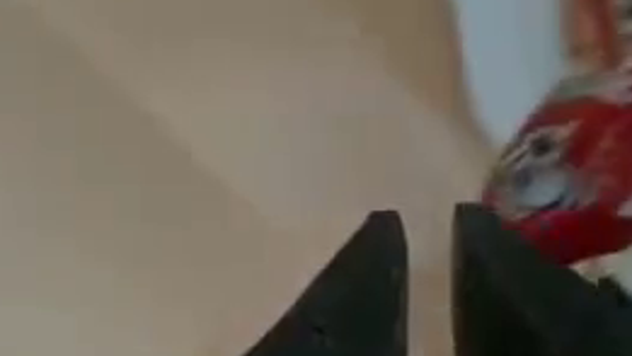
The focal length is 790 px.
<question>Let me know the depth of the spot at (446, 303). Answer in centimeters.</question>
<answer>Around 22.3 centimeters.</answer>
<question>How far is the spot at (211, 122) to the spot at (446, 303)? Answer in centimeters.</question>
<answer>About 8.7 centimeters, straight-line.</answer>
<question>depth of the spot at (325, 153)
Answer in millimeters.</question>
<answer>Somewhere near 197 millimeters.</answer>
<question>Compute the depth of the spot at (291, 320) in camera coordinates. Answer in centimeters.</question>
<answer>It's roughly 7.6 centimeters from the lens.</answer>
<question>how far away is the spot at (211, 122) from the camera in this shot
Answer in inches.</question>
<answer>7.3 inches, roughly.</answer>
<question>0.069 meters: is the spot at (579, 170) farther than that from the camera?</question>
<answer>Yes.</answer>
